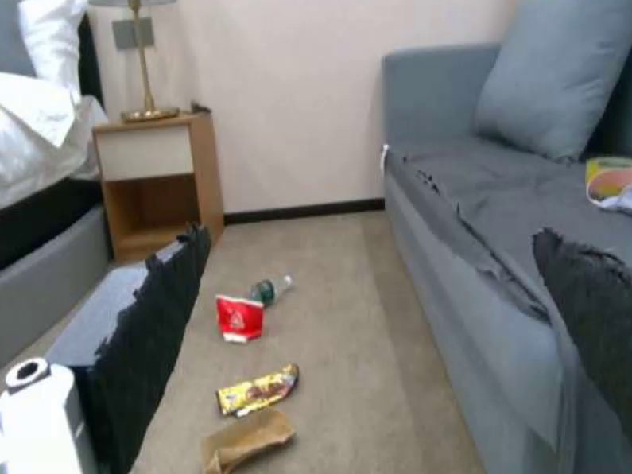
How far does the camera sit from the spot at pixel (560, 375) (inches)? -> 17.6
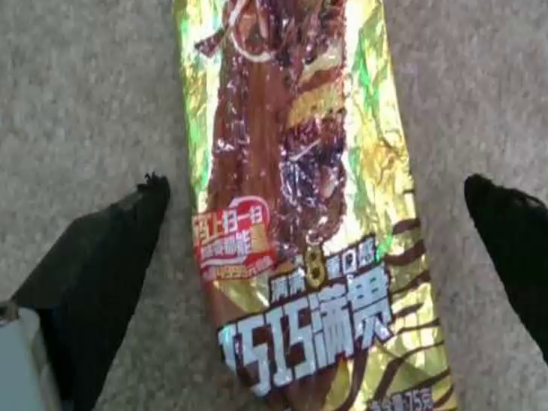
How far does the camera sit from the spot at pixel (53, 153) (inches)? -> 4.8
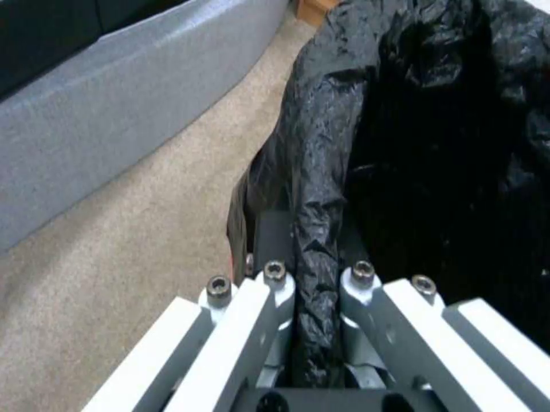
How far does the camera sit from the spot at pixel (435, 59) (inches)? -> 5.8
